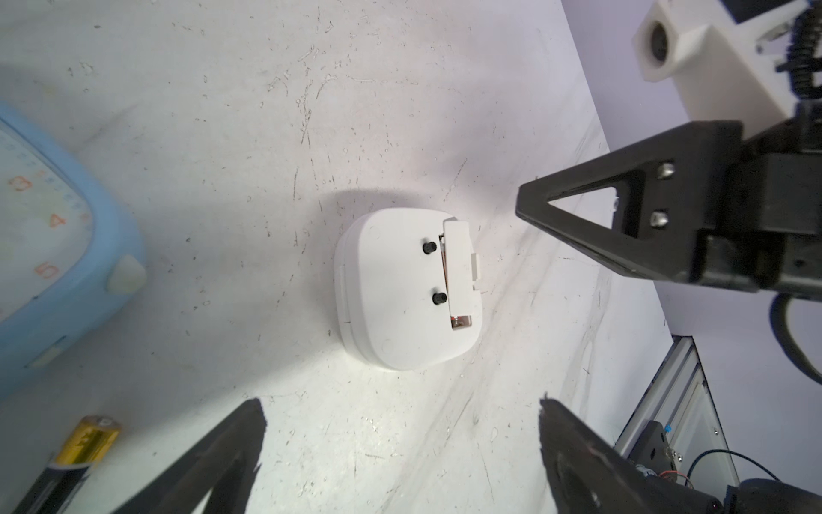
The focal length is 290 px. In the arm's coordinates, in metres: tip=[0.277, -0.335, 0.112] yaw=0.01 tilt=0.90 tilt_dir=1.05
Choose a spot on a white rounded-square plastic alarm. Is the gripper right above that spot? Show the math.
White rounded-square plastic alarm: at (406, 263)
Where the gripper would land: (321, 383)
Offset right in the image ≈ 0.034 m
Offset up in the image ≈ 0.064 m
Image right, in the arm's axes = (cos(yaw), sin(yaw)) = (cos(0.01), sin(0.01)) = (1.000, 0.010)
Image up, in the arm's axes = (-sin(yaw), cos(yaw)) = (-0.010, 1.000)
Move = offset right × image right + offset up × image up = 0.034 × (1.000, 0.010) + 0.064 × (-0.010, 1.000) = (0.033, 0.064) m
New position = tip + move = (0.277, -0.335) + (0.033, 0.064) = (0.310, -0.271) m
Distance to move = √(0.033² + 0.064²) = 0.072 m
Lined up (within 0.02 m)? 0.072 ≥ 0.02, so no
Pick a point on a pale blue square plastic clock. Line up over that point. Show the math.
Pale blue square plastic clock: at (72, 252)
Where the gripper would land: (321, 383)
Offset right in the image ≈ -0.102 m
Offset up in the image ≈ 0.050 m
Image right, in the arm's axes = (cos(yaw), sin(yaw)) = (cos(0.01), sin(0.01)) = (1.000, 0.010)
Image up, in the arm's axes = (-sin(yaw), cos(yaw)) = (-0.010, 1.000)
Move = offset right × image right + offset up × image up = -0.102 × (1.000, 0.010) + 0.050 × (-0.010, 1.000) = (-0.102, 0.049) m
New position = tip + move = (0.277, -0.335) + (-0.102, 0.049) = (0.175, -0.286) m
Distance to move = √((-0.102)² + 0.049²) = 0.113 m
Lined up before the move (within 0.02 m)? 0.113 ≥ 0.02, so no
